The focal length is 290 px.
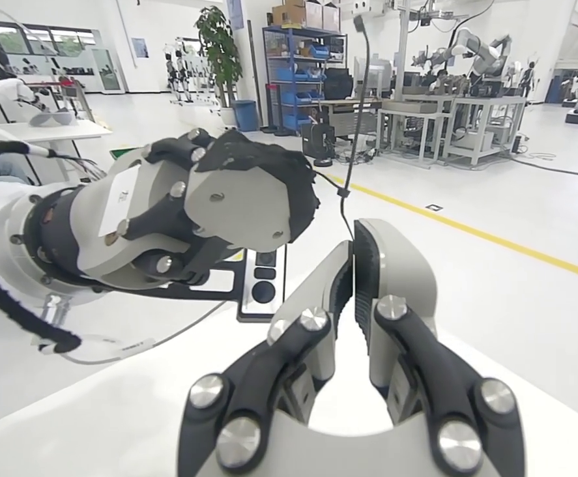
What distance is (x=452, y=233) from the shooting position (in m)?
1.956

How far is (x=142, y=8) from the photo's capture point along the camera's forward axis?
5.544 metres

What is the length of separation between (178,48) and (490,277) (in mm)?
6167

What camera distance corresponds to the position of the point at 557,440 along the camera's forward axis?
0.271 metres

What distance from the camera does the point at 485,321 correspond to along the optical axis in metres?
1.239

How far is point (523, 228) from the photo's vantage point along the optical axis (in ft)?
6.229

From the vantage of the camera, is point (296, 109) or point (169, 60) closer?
point (296, 109)

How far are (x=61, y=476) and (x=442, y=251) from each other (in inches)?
75.40

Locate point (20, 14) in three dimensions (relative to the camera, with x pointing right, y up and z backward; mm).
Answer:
(-3802, 3291, -5208)

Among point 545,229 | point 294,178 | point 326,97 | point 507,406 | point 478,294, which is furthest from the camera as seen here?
point 326,97

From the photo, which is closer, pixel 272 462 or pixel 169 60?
pixel 272 462

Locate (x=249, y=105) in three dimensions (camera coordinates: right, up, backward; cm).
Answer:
(-55.9, 215.2, -492.4)

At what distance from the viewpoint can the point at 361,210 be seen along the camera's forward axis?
7.976 ft

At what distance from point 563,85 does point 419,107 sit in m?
3.714

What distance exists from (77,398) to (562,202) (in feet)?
10.943

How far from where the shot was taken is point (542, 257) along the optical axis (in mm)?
1577

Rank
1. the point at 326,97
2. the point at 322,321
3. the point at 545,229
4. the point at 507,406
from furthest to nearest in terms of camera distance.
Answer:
the point at 326,97, the point at 545,229, the point at 322,321, the point at 507,406

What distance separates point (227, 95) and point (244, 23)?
1.069m

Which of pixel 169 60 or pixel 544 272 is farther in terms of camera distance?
pixel 169 60

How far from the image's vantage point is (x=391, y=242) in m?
0.103

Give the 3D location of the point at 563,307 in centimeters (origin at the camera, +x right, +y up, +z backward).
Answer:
(140.4, -35.6, -121.7)

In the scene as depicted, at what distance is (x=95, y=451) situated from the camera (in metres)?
0.368

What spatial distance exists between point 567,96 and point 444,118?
346.1 centimetres
